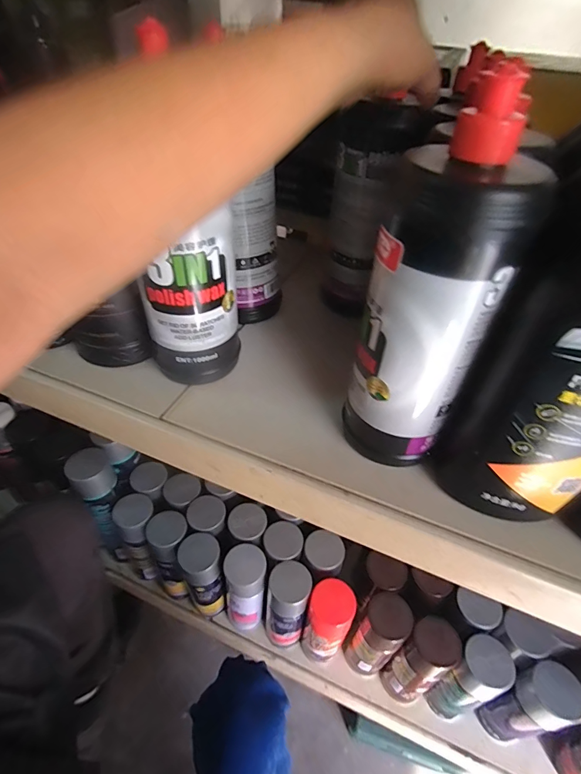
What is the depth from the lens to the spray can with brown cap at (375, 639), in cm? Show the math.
Edges: (400, 596), (359, 674)
Physical span parallel to the image plane ≈ 13.3 cm
Apparent span = √((400 - 359)² + (674 - 596)²) = 88 px
Focal length ≈ 400 px
Depth = focal length × physical span / apparent span = 400 × 13.3 / 88 = 60.5 cm
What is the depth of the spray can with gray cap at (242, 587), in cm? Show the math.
Edges: (245, 543), (245, 631)
Physical span parallel to the image plane ≈ 14.5 cm
Apparent span = 631 - 543 = 88 px
Depth = focal length × physical span / apparent span = 400 × 14.5 / 88 = 65.9 cm
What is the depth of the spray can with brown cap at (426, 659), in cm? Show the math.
Edges: (388, 694), (454, 628)
Physical span parallel to the image plane ≈ 13.6 cm
Apparent span = √((454 - 388)² + (694 - 628)²) = 93 px
Depth = focal length × physical span / apparent span = 400 × 13.6 / 93 = 58.5 cm
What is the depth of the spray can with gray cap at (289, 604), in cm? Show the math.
Edges: (295, 560), (278, 646)
Physical span parallel to the image plane ≈ 14.0 cm
Apparent span = √((295 - 278)² + (646 - 560)²) = 88 px
Depth = focal length × physical span / apparent span = 400 × 14.0 / 88 = 63.6 cm
